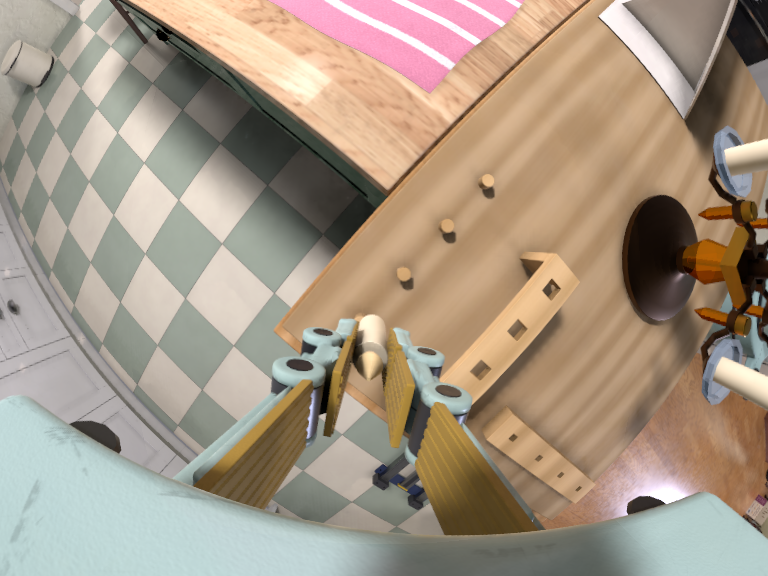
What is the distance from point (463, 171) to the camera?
297 millimetres

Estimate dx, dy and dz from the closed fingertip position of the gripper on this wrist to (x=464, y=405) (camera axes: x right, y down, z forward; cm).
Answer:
(3.9, 0.1, -8.1)

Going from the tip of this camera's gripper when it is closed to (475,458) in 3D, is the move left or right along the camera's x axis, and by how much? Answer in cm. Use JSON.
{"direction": "right", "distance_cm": 3.4}

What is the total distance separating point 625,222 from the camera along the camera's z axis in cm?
30.6

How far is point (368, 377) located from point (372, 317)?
9.6cm

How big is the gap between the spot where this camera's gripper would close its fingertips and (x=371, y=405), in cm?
16.8

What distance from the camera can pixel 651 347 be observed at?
328 millimetres

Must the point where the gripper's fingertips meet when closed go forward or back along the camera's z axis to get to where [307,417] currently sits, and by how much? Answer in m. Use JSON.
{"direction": "back", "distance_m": 0.085}

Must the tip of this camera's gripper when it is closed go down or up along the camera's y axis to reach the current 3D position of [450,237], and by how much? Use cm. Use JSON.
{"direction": "up", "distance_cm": 9.1}

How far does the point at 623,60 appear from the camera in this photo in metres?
0.276

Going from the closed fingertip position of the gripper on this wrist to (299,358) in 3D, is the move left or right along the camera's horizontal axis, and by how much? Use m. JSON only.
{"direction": "left", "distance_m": 0.026}

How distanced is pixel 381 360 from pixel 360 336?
0.109 ft

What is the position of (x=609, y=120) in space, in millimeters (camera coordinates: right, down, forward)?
(270, -200, 289)

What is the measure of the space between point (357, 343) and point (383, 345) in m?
0.016

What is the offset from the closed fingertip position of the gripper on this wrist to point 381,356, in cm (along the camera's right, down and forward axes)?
(0.7, -0.2, -0.3)

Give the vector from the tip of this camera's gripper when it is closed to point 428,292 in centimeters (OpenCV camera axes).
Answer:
(5.1, -3.8, 11.7)

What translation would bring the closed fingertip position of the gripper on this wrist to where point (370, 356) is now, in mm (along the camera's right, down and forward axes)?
(1, -5, -18)

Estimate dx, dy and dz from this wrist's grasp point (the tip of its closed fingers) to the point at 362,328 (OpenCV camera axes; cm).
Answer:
(-0.7, -1.4, 3.3)

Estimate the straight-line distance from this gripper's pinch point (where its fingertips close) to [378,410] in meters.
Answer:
0.172

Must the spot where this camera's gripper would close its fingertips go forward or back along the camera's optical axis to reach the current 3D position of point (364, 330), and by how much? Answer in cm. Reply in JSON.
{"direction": "forward", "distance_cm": 2.4}
